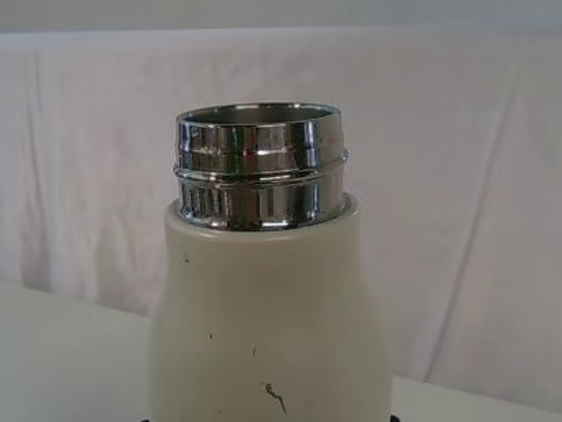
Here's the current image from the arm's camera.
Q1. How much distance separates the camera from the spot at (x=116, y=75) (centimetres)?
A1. 61.3

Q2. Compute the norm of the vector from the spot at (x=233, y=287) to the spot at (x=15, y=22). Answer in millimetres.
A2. 1023

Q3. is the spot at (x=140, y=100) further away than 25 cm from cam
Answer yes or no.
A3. Yes.

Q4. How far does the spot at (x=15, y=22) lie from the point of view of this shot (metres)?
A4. 0.961

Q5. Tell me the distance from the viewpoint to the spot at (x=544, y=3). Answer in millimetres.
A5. 645

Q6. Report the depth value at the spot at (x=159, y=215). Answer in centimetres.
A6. 63.5

